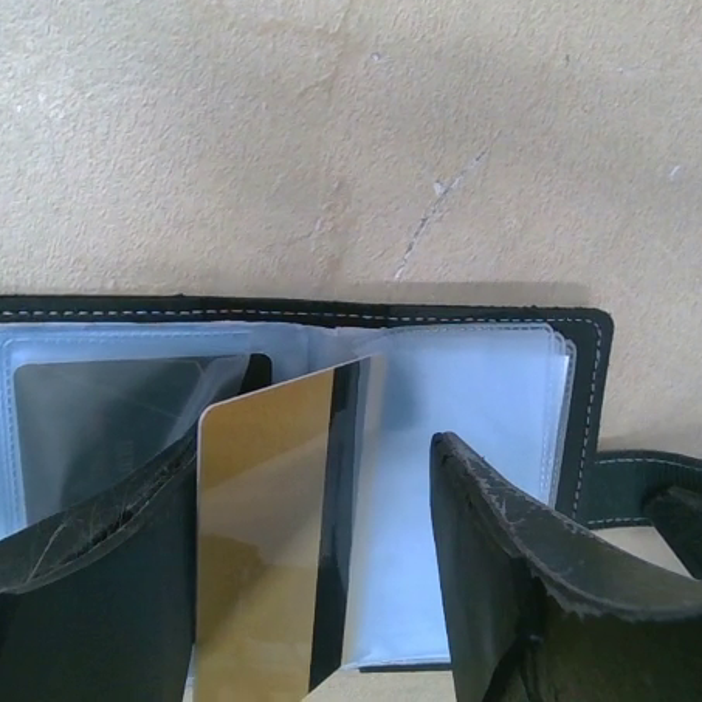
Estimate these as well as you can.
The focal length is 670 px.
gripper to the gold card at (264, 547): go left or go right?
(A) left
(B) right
A
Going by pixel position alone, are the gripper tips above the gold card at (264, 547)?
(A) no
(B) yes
B
